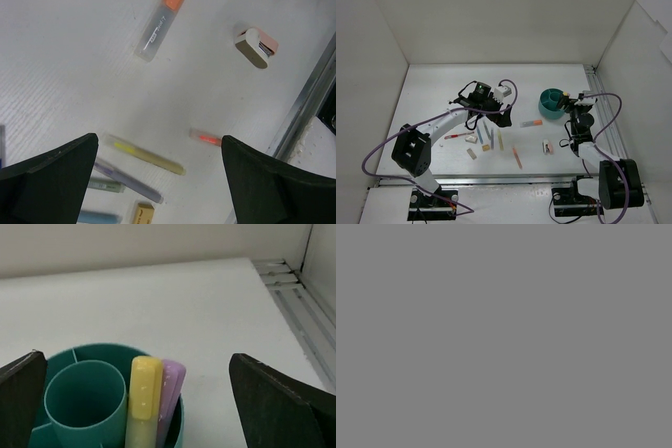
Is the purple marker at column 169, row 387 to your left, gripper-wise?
No
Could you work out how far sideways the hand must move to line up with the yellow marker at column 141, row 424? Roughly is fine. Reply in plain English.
Laterally, the yellow marker at column 141, row 424 lies away from the gripper tips by 5 millimetres right.
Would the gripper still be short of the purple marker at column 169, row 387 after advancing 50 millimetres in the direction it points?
No
